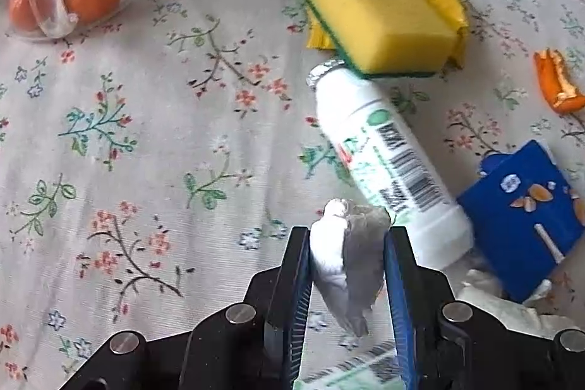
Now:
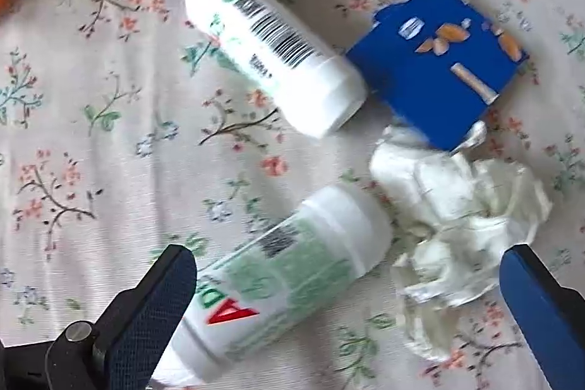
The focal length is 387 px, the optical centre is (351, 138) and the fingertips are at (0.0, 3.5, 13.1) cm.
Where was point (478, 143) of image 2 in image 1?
[542, 297]
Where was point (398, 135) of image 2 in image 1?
[483, 281]
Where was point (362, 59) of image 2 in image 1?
[468, 206]
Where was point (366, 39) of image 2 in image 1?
[474, 187]
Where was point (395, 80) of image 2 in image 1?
[488, 228]
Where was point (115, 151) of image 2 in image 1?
[215, 233]
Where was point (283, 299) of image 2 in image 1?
out of view
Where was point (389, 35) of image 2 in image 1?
[493, 186]
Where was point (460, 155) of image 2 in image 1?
[533, 309]
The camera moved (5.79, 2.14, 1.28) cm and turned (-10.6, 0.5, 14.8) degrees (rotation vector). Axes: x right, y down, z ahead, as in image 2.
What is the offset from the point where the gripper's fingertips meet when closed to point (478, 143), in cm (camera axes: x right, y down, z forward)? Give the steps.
Same point in image 1: (542, 297)
Lens distortion: too large to triangulate
Depth by eye ≈ 18.3 cm
Right of the camera ≈ 6.2 cm
Down from the camera ≈ 0.2 cm
Offset = (right, down, depth) − fingertips = (6.2, 0.2, 18.3) − (0.0, 3.5, 13.1) = (6.2, -3.3, 5.2) cm
Between the fingers? no
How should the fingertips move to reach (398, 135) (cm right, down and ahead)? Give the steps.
Same point in image 1: (483, 281)
Lens distortion: too large to triangulate
Depth by eye ≈ 18.4 cm
Right of the camera = (x − centre x) × depth ÷ focal length = (398 − 351) × 18.4 ÷ 387 = 2.2 cm
Down from the camera = (y − centre y) × depth ÷ focal length = (135 − 138) × 18.4 ÷ 387 = -0.1 cm
Offset = (right, down, depth) − fingertips = (2.2, -0.1, 18.4) − (0.0, 3.5, 13.1) = (2.2, -3.6, 5.3) cm
Between the fingers? no
